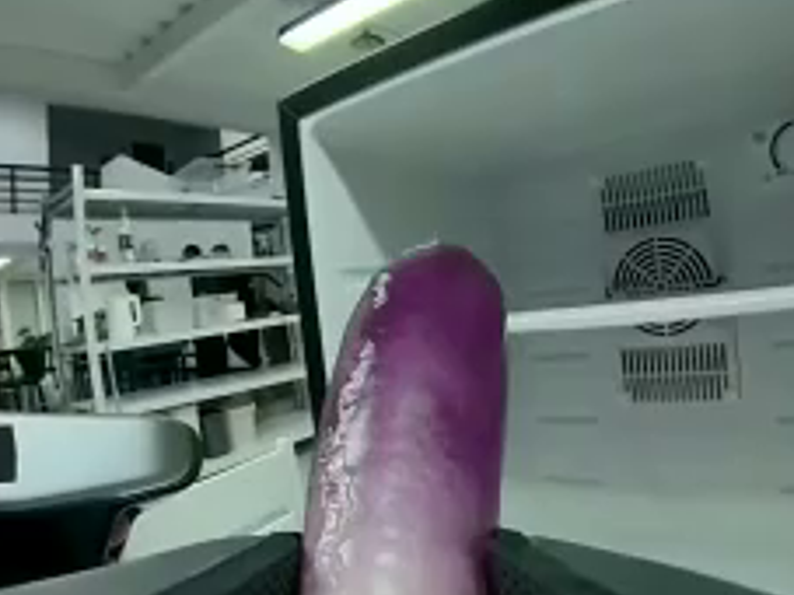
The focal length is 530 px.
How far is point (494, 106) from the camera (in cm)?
35.2
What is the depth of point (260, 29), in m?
3.01
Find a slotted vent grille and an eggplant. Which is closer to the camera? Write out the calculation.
Slotted vent grille: pixel (655, 197), depth ≈ 41.1 cm
Eggplant: pixel (407, 470), depth ≈ 9.8 cm
Depths: 9.8 < 41.1
Closer to the camera: eggplant
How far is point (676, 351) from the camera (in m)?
0.41
